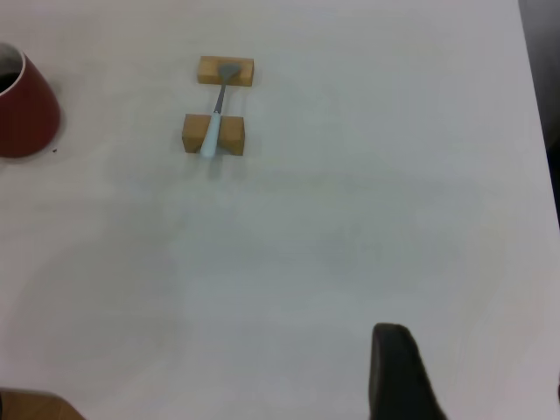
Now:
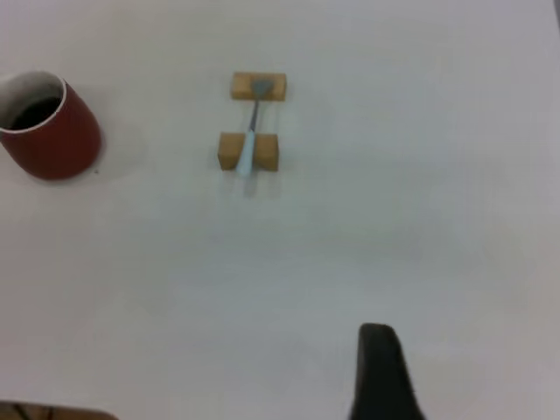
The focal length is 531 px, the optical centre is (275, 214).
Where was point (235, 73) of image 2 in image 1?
[202, 58]
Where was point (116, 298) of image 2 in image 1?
[71, 279]
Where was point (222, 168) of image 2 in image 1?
[186, 150]
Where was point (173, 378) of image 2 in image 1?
[129, 360]
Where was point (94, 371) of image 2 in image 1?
[45, 353]
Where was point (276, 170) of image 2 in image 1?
[241, 154]
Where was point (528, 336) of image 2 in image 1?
[487, 320]
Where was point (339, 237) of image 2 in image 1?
[304, 221]
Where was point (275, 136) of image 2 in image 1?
[241, 119]
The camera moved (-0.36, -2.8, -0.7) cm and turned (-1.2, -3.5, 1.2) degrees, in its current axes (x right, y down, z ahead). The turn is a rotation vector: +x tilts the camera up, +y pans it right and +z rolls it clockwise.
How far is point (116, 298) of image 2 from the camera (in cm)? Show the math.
Same point in image 1: (71, 279)
Lens distortion: small
Without the rotation = (71, 279) rotated by (1.2, 3.5, -1.2) degrees = (109, 270)
Disparity in y = 270 − 298 = -28 px
Pixels from centre = 270 − 214 = 56 px
Depth = (focal length × move down − pixels from centre × move ahead) / disparity = (531 × (-2.8) − 56 × (-0.7)) / (-28) = (-1486.8 − (-39.2)) / (-28) = -1447.6 / (-28) = 51.7 cm
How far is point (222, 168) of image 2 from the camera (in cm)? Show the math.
Same point in image 1: (186, 150)
Lens distortion: small
Without the rotation = (186, 150) rotated by (1.2, 3.5, -1.2) degrees = (217, 141)
Disparity in y = 141 − 168 = -27 px
Pixels from centre = 141 − 214 = -73 px
Depth = (focal length × move down − pixels from centre × move ahead) / disparity = (531 × (-2.8) − (-73) × (-0.7)) / (-27) = (-1486.8 − 51.1) / (-27) = -1537.9 / (-27) = 57.0 cm
